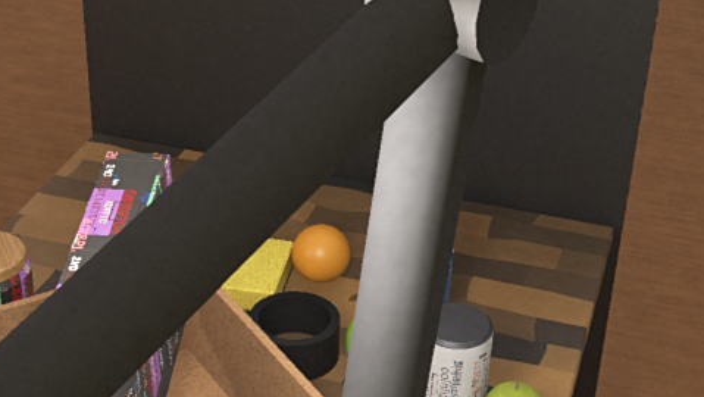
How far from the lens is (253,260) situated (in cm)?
157.9

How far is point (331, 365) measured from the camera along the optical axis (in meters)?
1.467

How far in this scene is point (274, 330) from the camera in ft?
4.967

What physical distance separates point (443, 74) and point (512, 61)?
0.864 meters

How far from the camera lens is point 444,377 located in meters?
1.356

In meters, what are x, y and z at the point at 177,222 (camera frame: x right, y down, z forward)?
(-0.086, 0.012, 0.689)

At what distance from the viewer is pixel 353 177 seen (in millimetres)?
1824

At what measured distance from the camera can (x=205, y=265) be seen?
689 millimetres

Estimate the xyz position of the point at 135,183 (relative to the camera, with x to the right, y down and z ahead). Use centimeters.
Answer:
(-18.8, -1.3, 122.7)

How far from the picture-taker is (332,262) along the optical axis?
5.154 ft

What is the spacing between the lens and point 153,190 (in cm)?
121.9
